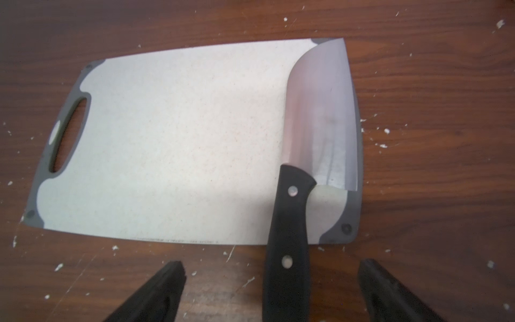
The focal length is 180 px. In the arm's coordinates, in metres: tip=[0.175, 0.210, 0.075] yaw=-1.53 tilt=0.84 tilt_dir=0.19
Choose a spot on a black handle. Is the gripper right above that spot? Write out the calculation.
Black handle: pixel (285, 282)
Where the gripper would land: (275, 255)
Gap right in the image ≈ 0.006 m
Gap up in the image ≈ -0.016 m
Image right, in the arm's axes = (cos(yaw), sin(yaw)) = (cos(-1.53), sin(-1.53)) = (0.041, -0.999)
Image up, in the arm's axes = (-sin(yaw), cos(yaw)) = (0.999, 0.041)
Move = gap right * image right + gap up * image up = 0.006 * (0.041, -0.999) + (-0.016) * (0.999, 0.041) = (-0.016, -0.007) m
New position = tip + move = (0.175, 0.210) + (-0.016, -0.007) = (0.159, 0.203) m
Distance to move = sqrt((-0.016)^2 + (-0.007)^2) = 0.017 m
Lined up (within 0.02 m)? 0.017 < 0.02, so yes
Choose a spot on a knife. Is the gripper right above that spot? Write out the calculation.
Knife: pixel (319, 136)
Where the gripper would land: (275, 255)
Gap right in the image ≈ 0.043 m
Gap up in the image ≈ 0.099 m
Image right, in the arm's axes = (cos(yaw), sin(yaw)) = (cos(-1.53), sin(-1.53)) = (0.041, -0.999)
Image up, in the arm's axes = (-sin(yaw), cos(yaw)) = (0.999, 0.041)
Move = gap right * image right + gap up * image up = 0.043 * (0.041, -0.999) + 0.099 * (0.999, 0.041) = (0.101, -0.039) m
New position = tip + move = (0.175, 0.210) + (0.101, -0.039) = (0.276, 0.171) m
Distance to move = sqrt(0.101^2 + (-0.039)^2) = 0.108 m
Lined up (within 0.02 m)? 0.108 >= 0.02, so no
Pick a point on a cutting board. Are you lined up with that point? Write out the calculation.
Cutting board: pixel (169, 172)
Where the gripper would land: (275, 255)
Gap right in the image ≈ -0.115 m
Gap up in the image ≈ 0.070 m
Image right, in the arm's axes = (cos(yaw), sin(yaw)) = (cos(-1.53), sin(-1.53)) = (0.041, -0.999)
Image up, in the arm's axes = (-sin(yaw), cos(yaw)) = (0.999, 0.041)
Move = gap right * image right + gap up * image up = -0.115 * (0.041, -0.999) + 0.070 * (0.999, 0.041) = (0.065, 0.118) m
New position = tip + move = (0.175, 0.210) + (0.065, 0.118) = (0.240, 0.328) m
Distance to move = sqrt(0.065^2 + 0.118^2) = 0.135 m
Lined up (within 0.02 m)? 0.135 >= 0.02, so no
